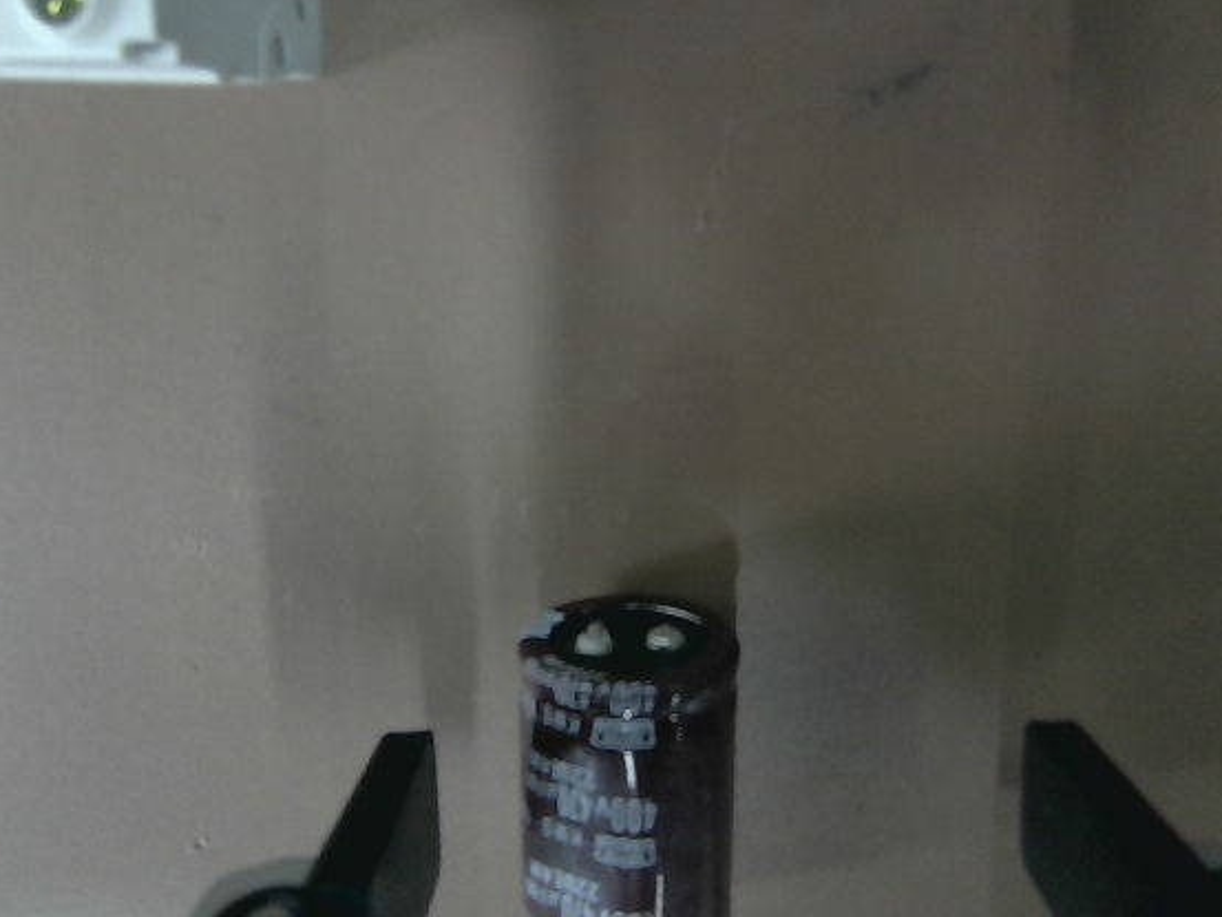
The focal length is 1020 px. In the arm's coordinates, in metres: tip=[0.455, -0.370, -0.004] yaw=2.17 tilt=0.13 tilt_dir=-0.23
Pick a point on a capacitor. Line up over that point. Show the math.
Capacitor: at (626, 763)
Spot straight below the gripper: (721, 757)
Offset right in the picture: about -0.011 m
Offset up in the picture: about 0.017 m
Picture right, in the arm's axes = (cos(yaw), sin(yaw)) = (cos(2.17), sin(2.17)) = (-0.564, 0.826)
Picture up, in the arm's axes = (-sin(yaw), cos(yaw)) = (-0.826, -0.564)
Move = offset right * picture right + offset up * picture up = -0.011 * (-0.564, 0.826) + 0.017 * (-0.826, -0.564) = (-0.008, -0.019) m
Goal = tip + move = (0.455, -0.370) + (-0.008, -0.019) = (0.447, -0.389) m
Length of the move = sqrt((-0.008)^2 + (-0.019)^2) = 0.021 m
Lined up to begin with (within 0.02 m)? 0.021 >= 0.02, so no
